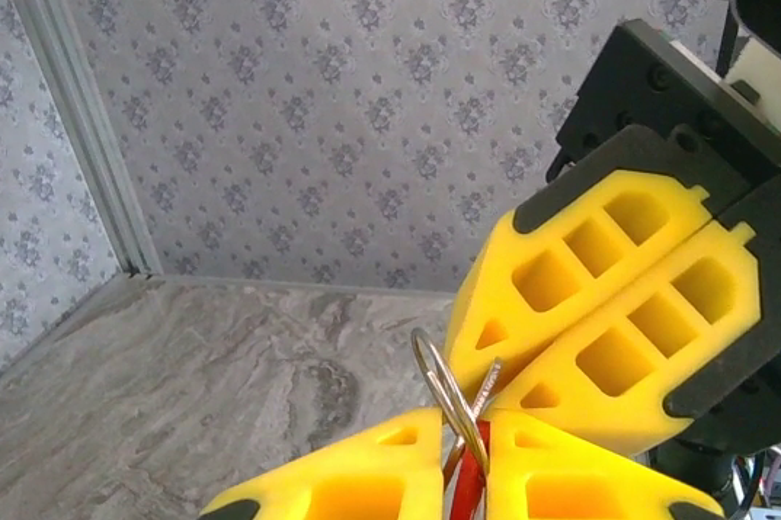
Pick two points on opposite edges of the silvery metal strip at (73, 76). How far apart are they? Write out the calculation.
True size ~ 5.5 cm
Endpoints: (48, 86), (90, 70)
Size in pixels = sqrt((90 - 48)**2 + (86 - 70)**2) = 45 px
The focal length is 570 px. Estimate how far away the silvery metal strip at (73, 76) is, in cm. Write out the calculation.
Distance = focal length * true size / size in pixels = 570 * 5.5 / 45 = 69.7 cm
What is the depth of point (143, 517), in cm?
50.2
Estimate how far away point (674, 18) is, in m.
0.623
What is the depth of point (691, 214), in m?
0.114
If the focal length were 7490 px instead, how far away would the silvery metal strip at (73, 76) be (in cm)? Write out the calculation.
Distance = focal length * true size / size in pixels = 7490 * 5.5 / 45 = 915.4 cm
